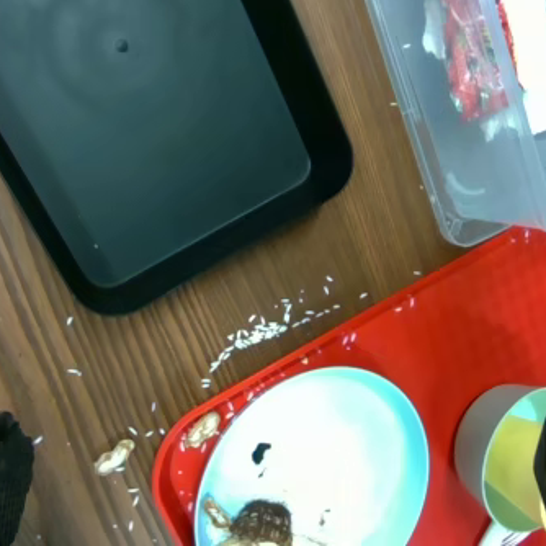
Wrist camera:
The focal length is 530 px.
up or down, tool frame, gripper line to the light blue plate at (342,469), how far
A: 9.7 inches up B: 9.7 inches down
B
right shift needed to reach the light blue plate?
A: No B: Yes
B
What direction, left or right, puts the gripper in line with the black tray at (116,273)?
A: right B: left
B
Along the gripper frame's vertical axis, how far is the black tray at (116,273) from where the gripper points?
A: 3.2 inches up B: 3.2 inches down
B
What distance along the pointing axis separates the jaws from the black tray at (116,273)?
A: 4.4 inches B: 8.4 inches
B
